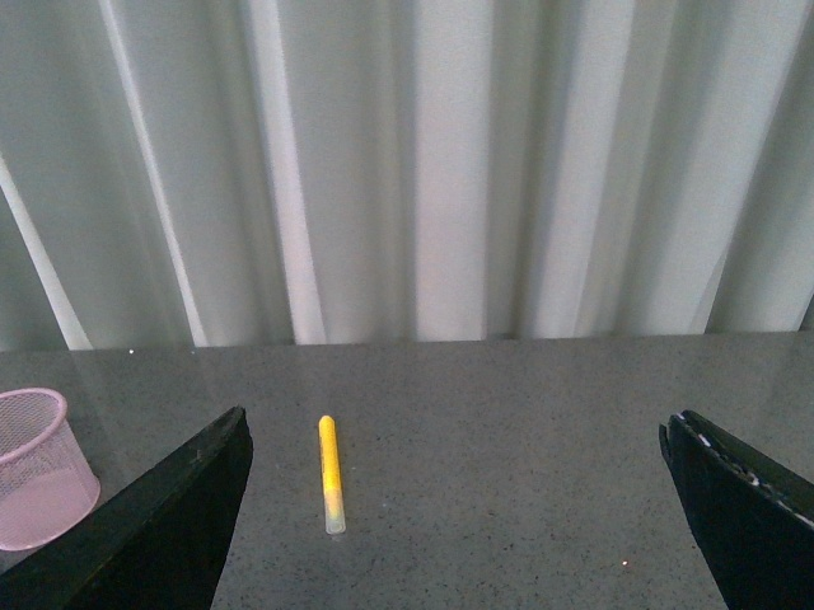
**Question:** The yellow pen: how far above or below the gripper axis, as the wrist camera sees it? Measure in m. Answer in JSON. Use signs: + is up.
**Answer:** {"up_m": -0.287}

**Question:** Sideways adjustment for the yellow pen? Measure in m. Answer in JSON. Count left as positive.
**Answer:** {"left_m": 0.075}

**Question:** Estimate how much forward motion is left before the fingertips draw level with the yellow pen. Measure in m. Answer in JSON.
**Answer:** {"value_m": 0.236}

